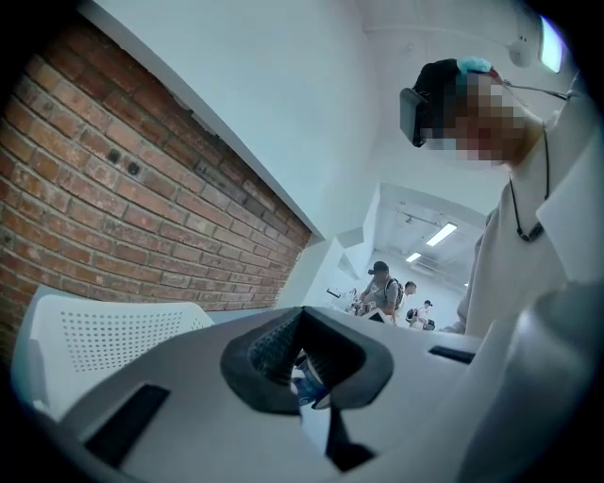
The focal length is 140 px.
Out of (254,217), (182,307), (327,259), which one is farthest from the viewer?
(327,259)

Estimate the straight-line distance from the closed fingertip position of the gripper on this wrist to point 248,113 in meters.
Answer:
0.487

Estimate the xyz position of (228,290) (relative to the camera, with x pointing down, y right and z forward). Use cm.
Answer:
(25.0, -36.1, 63.3)

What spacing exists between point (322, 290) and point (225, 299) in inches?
32.91

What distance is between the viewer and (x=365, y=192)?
1058 millimetres

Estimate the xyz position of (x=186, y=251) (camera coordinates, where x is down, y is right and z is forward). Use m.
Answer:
(0.043, -0.408, 0.421)

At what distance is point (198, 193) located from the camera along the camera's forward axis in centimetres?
39.8

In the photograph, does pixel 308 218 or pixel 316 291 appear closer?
pixel 308 218

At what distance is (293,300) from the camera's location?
3.295 feet

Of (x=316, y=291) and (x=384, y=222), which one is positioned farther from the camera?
(x=384, y=222)

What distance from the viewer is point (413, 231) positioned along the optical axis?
2.999 meters

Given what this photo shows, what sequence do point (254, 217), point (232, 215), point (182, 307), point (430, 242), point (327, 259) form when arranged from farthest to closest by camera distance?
point (430, 242) > point (327, 259) > point (254, 217) > point (232, 215) > point (182, 307)

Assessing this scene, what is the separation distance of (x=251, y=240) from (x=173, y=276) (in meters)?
0.363

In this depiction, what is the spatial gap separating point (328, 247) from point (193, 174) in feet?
2.965

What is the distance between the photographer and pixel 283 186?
0.537 meters

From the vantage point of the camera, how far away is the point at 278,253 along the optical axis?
863 millimetres

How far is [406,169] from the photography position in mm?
1053

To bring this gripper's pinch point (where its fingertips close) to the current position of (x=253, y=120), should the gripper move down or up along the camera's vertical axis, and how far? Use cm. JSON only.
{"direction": "up", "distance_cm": 40.4}

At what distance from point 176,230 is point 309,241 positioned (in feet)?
2.853

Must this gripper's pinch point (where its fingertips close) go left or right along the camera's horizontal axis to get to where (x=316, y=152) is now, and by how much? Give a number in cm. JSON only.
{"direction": "right", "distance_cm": 5.9}

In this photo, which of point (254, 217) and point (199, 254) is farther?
point (254, 217)

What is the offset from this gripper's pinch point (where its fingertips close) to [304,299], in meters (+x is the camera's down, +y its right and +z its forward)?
(0.387, 0.006, 0.882)

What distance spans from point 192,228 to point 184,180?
0.161 meters

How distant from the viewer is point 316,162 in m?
0.645

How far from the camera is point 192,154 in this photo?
0.333 metres

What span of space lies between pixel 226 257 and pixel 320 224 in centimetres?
57.2

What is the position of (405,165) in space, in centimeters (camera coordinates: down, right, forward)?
(-68.3, 95.0, 106.6)
